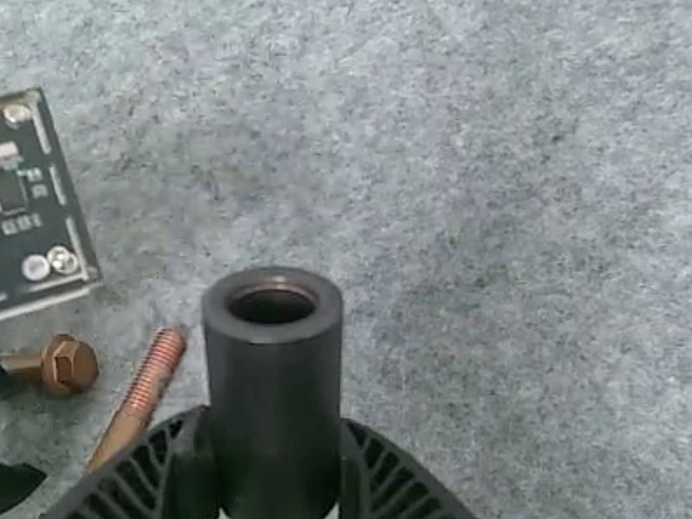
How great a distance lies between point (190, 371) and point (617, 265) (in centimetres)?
13.2

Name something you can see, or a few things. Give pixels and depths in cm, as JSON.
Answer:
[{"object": "black sleeve", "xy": [272, 385], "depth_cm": 10.9}]

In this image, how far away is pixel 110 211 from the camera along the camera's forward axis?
0.904 feet

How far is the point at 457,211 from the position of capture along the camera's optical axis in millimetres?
253

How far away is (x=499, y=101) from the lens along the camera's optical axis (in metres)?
0.27

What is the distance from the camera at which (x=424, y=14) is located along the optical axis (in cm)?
28.7

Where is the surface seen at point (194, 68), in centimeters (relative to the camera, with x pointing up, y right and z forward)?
(7.1, -5.7, 29.6)

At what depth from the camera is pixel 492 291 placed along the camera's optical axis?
24.0 centimetres

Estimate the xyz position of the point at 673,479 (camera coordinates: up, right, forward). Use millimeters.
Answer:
(-57, 85, 209)

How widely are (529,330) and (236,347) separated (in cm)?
14.4

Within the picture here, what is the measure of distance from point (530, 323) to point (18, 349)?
0.543 ft

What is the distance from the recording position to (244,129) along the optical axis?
0.919 ft

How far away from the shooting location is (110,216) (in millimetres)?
275

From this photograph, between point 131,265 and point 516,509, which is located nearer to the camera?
point 516,509

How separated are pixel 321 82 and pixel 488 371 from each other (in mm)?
120

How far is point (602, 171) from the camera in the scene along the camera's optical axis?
0.822ft

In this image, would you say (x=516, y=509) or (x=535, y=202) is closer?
(x=516, y=509)

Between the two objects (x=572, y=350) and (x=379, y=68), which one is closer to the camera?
(x=572, y=350)
